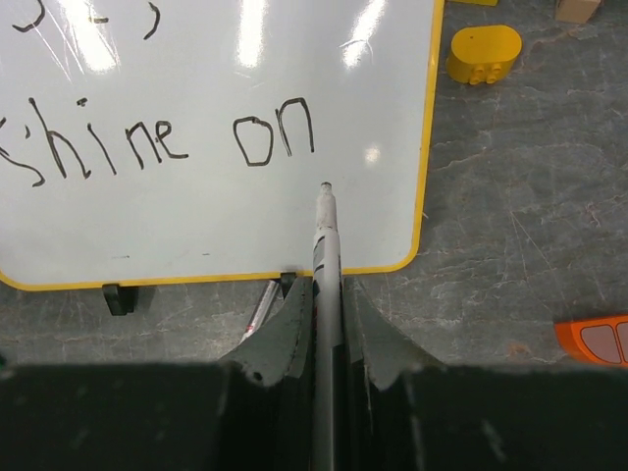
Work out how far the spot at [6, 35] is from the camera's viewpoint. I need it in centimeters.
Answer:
about 26.1 centimeters
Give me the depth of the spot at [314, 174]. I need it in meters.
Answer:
about 0.308 meters
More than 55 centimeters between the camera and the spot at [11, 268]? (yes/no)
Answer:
no
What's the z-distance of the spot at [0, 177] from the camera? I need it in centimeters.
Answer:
about 31.1 centimeters
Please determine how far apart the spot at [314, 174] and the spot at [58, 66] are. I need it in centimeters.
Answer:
about 17.5 centimeters
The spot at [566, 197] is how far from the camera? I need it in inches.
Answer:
about 14.5 inches
